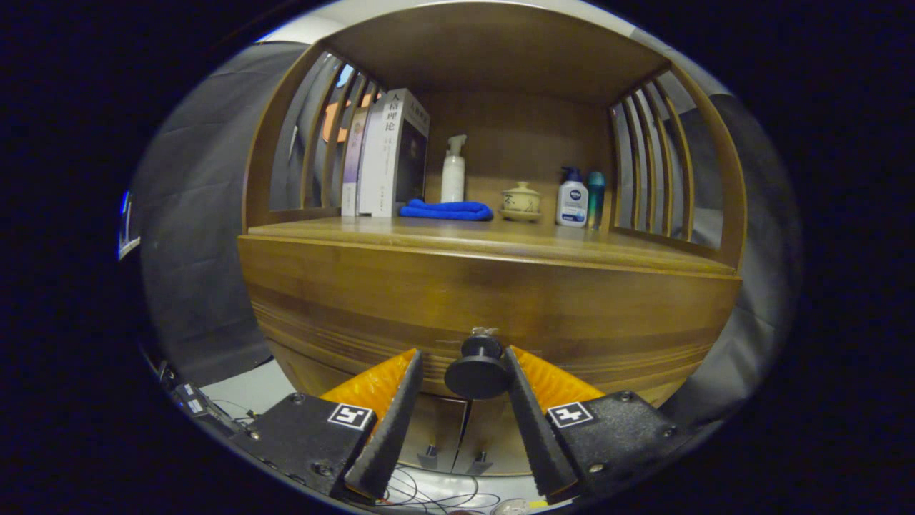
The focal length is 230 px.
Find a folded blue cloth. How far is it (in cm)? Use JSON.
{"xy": [447, 209], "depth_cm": 34.6}
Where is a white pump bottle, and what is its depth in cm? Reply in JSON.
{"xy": [453, 172], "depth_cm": 42.1}
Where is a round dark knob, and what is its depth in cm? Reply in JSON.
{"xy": [477, 368], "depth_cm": 11.3}
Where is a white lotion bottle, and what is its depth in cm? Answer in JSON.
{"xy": [572, 202], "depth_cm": 41.2}
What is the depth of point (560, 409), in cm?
6.4
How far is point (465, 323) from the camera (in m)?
0.151
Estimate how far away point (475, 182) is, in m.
0.466
